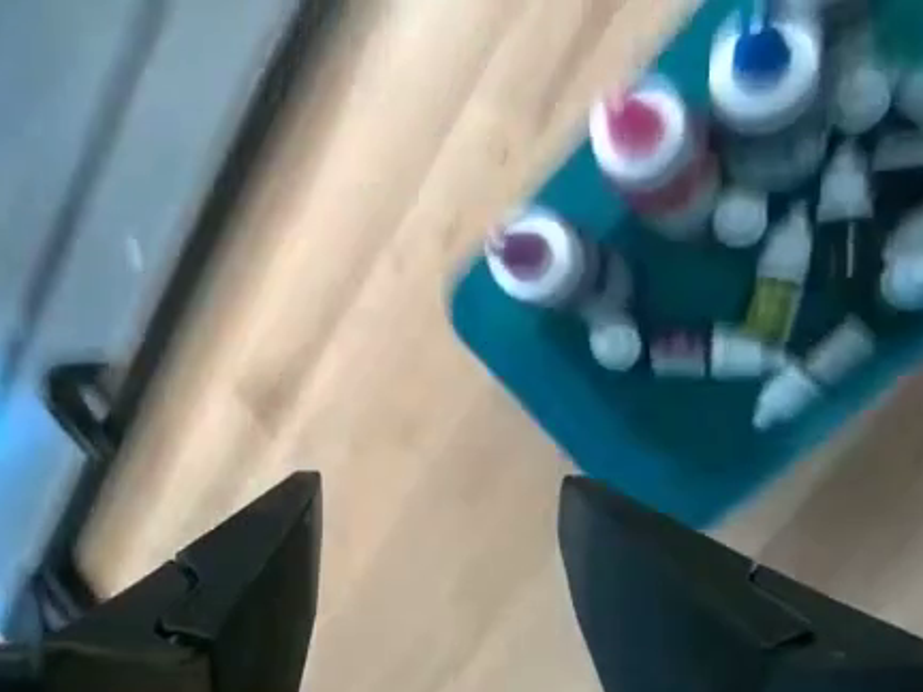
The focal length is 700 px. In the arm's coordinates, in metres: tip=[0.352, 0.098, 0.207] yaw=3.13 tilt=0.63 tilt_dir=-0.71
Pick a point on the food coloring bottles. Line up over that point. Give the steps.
Food coloring bottles: pixel (770, 148)
Where the gripper would land: (629, 460)
Offset right in the picture ≈ 0.046 m
Offset up in the picture ≈ 0.096 m
Picture right, in the arm's axes = (cos(yaw), sin(yaw)) = (cos(3.13), sin(3.13)) = (-1.000, 0.012)
Picture up, in the arm's axes = (-sin(yaw), cos(yaw)) = (-0.012, -1.000)
Move = offset right × picture right + offset up × picture up = 0.046 × (-1.000, 0.012) + 0.096 × (-0.012, -1.000) = (-0.047, -0.095) m
New position = tip + move = (0.352, 0.098) + (-0.047, -0.095) = (0.305, 0.003) m
Length of the move = √((-0.047)² + (-0.095)²) = 0.106 m
Lined up before the move (within 0.02 m)? 0.106 ≥ 0.02, so no
